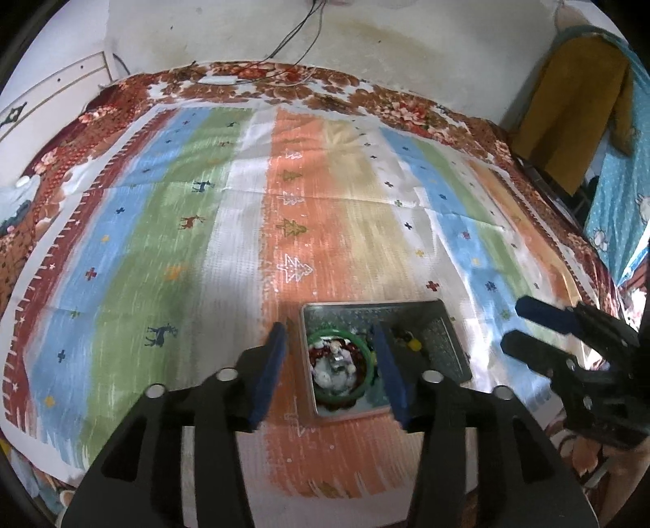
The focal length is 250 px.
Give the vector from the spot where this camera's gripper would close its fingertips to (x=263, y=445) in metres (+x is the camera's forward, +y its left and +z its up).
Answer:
(0.035, 0.055, -0.114)

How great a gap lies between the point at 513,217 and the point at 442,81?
78.6cm

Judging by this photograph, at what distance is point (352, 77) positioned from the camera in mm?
803

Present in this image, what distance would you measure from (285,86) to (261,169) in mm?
567

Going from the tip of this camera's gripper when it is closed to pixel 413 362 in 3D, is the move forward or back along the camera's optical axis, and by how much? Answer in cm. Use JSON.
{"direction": "back", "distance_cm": 4.5}

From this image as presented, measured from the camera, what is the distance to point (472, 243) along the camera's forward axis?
0.432 metres

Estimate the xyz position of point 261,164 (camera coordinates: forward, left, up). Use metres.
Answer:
(0.412, 0.123, 0.188)

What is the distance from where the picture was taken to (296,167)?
0.431m

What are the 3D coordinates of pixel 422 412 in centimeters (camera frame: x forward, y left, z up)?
(6.3, -2.8, -4.4)

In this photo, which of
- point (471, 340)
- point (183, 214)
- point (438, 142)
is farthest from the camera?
point (438, 142)

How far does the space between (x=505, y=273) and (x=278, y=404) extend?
45.9 cm

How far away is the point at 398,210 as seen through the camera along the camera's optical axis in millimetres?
418

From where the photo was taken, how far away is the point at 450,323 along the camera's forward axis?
21.3cm

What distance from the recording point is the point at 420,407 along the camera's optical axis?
6.5 centimetres

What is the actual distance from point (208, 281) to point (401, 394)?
0.237 m

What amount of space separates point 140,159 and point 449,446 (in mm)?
569

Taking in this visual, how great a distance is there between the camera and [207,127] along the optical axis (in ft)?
1.519

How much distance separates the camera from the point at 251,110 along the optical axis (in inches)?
22.07

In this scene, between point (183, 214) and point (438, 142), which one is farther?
point (438, 142)

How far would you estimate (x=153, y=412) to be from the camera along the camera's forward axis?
51 mm

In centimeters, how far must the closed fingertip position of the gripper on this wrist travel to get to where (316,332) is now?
10.5

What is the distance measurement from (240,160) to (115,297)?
317 millimetres

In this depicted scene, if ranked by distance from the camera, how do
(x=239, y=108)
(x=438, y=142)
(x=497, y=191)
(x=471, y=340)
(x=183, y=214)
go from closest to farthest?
(x=471, y=340), (x=183, y=214), (x=239, y=108), (x=497, y=191), (x=438, y=142)

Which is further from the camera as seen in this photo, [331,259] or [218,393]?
[331,259]

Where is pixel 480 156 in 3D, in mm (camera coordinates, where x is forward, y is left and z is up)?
(857, -651, 485)

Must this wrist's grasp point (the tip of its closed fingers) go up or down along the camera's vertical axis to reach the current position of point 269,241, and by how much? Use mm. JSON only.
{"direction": "up", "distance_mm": 69}
